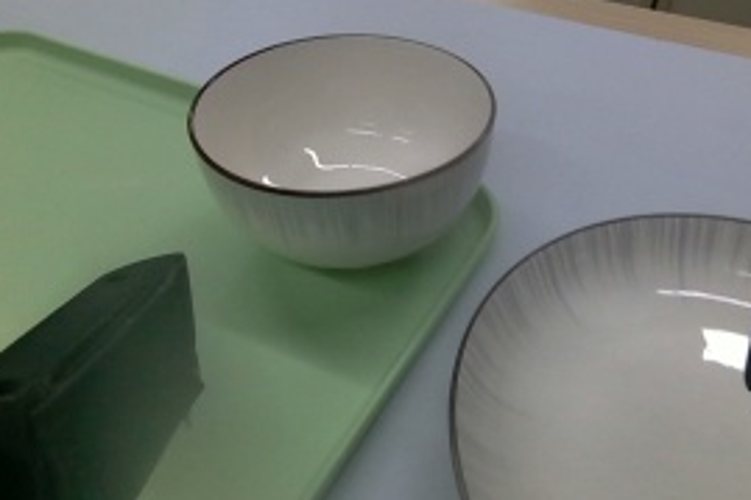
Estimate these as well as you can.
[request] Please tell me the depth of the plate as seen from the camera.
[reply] approximately 0.213 m
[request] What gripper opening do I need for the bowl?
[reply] approximately 0.108 m
